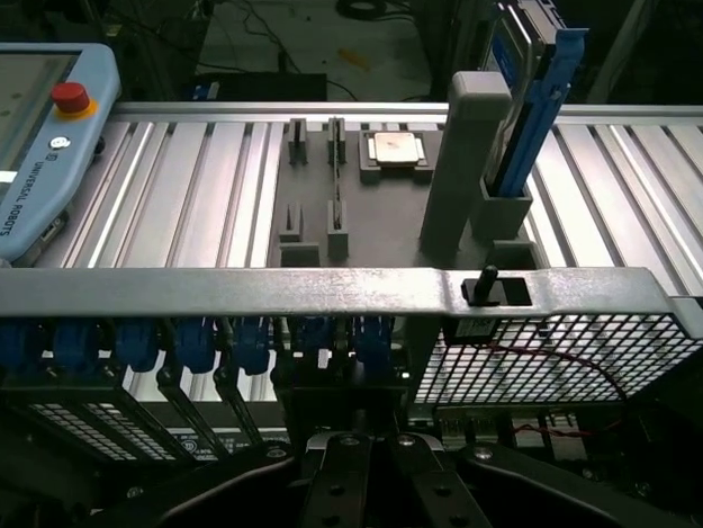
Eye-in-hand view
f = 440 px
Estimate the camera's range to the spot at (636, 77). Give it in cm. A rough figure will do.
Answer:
Roughly 164cm from the viewpoint.
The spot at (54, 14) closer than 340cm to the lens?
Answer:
yep
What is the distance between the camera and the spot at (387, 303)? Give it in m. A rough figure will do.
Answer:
The spot at (387, 303) sits about 0.13m away.
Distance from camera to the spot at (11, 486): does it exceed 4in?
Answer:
yep
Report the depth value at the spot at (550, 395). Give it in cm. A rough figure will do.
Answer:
Estimated at 22cm.
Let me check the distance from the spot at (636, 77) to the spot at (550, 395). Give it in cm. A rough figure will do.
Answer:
188cm or so.
